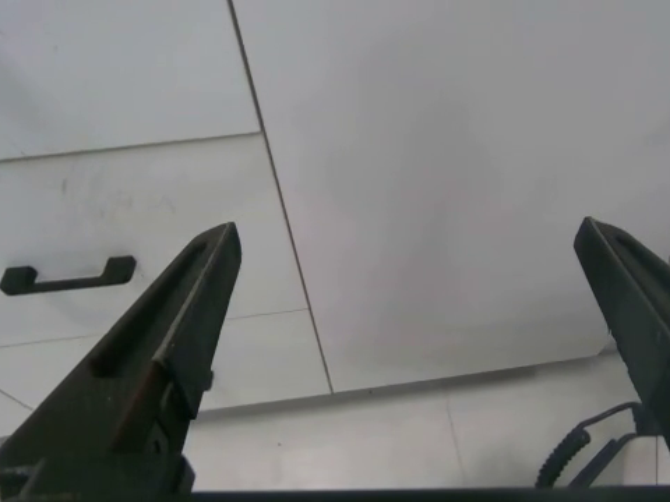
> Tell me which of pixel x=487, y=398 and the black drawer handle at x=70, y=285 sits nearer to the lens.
The black drawer handle at x=70, y=285
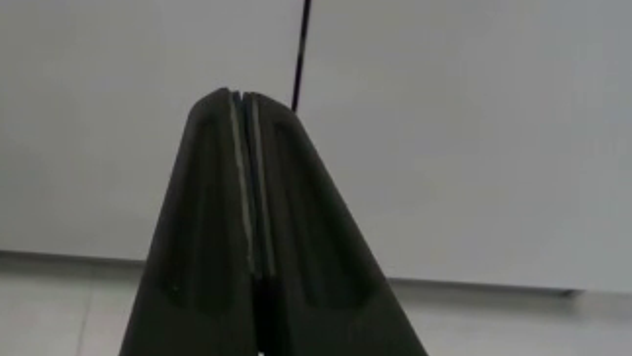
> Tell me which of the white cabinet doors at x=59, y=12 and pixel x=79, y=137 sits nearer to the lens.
The white cabinet doors at x=59, y=12
